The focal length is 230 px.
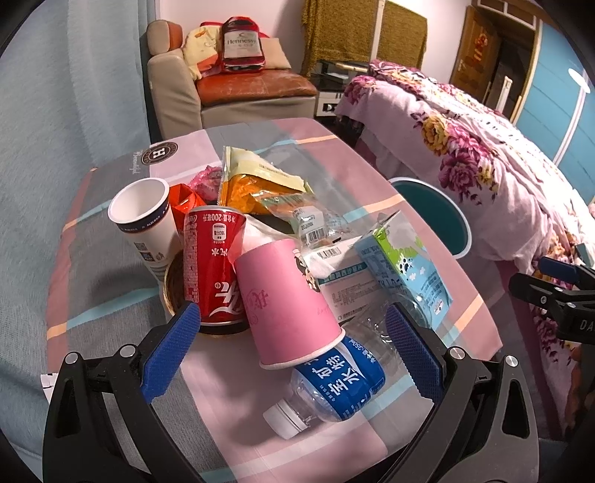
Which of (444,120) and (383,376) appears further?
(444,120)

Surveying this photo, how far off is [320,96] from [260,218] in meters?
1.465

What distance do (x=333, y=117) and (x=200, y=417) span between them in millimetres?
1782

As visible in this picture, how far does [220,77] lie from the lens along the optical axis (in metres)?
1.043

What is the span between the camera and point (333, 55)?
1326 mm

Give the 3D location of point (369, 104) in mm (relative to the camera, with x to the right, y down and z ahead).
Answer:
(281, -493, 681)

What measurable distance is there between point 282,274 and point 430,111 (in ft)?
2.271

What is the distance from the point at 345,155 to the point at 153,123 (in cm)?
104.5

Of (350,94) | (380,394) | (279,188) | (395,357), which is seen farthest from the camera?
(350,94)

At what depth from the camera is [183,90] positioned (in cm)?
83.2

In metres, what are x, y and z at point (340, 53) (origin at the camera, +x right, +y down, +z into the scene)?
(0.389, -1.493, 1.323)

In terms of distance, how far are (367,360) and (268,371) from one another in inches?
3.71

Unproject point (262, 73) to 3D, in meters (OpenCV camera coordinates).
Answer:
(-0.173, -1.039, 1.118)

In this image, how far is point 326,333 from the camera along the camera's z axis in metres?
0.147

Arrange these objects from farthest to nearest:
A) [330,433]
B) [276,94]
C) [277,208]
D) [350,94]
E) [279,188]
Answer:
[276,94] > [350,94] > [279,188] > [277,208] > [330,433]

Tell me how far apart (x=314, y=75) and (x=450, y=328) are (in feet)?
6.555

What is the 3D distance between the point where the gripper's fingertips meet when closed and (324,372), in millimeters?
59

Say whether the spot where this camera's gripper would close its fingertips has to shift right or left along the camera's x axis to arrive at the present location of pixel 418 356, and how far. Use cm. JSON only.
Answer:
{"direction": "right", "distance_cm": 5.0}

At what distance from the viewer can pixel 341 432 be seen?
5.87 inches

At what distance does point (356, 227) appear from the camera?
297 millimetres

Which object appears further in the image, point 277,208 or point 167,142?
point 167,142

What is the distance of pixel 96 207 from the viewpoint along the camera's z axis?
0.289m

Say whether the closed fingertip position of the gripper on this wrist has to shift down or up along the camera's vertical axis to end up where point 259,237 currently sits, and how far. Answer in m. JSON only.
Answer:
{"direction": "up", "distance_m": 0.040}

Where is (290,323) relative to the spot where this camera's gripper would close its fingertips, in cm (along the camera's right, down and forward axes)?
(0.0, 2.0, 1.6)

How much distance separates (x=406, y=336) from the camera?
0.085m

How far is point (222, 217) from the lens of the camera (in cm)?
17.3

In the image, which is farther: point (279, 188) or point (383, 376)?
point (279, 188)
